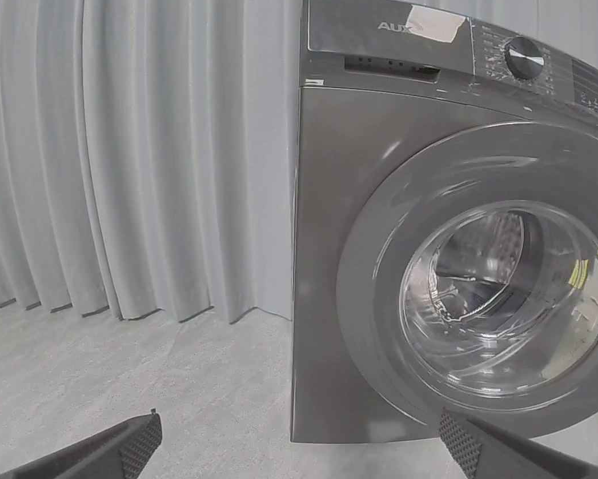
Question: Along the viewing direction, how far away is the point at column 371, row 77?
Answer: Approx. 33.8 cm.

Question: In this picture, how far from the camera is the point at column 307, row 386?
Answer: Approx. 51.6 cm.

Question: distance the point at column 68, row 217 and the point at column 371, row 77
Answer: Approx. 105.1 cm.

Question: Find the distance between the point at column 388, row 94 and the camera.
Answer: Approx. 34.4 cm.

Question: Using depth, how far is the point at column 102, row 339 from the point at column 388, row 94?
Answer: Approx. 112.3 cm.

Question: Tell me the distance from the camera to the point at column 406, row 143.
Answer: Approx. 36.8 cm.

